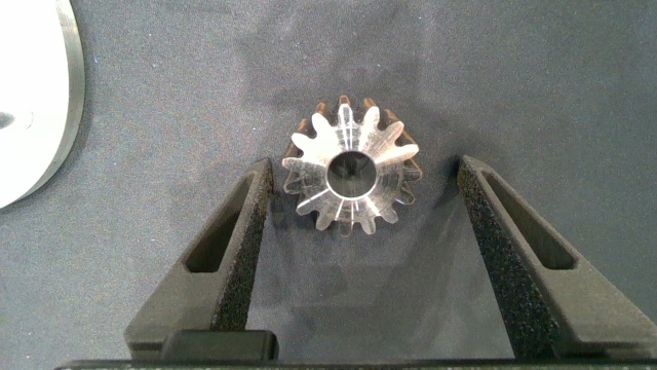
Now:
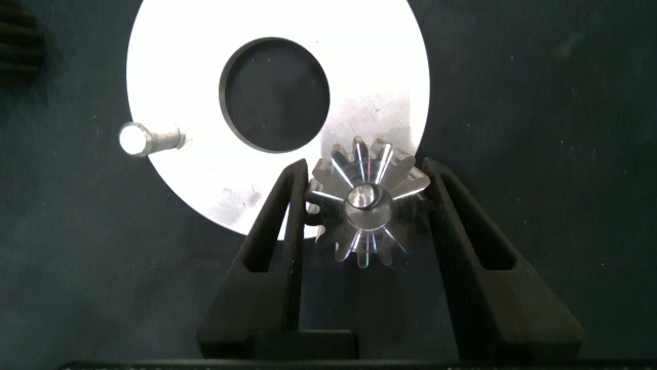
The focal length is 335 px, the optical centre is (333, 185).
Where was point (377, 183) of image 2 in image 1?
moved
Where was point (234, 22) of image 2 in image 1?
out of view
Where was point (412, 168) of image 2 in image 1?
on the gripper
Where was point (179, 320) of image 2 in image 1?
out of view
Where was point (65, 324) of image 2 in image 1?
out of view
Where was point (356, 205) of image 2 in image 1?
moved
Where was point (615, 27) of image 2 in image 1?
out of view
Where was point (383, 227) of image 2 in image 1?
moved
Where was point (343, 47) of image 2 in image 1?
out of view
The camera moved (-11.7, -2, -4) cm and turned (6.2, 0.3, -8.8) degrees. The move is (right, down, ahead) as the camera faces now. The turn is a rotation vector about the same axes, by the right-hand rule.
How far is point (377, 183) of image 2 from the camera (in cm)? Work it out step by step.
In image 1: it moved, so can't triangulate
Depth: about 10.5 cm
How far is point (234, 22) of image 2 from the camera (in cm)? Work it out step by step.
In image 1: out of view, so can't triangulate
Depth: about 14.1 cm
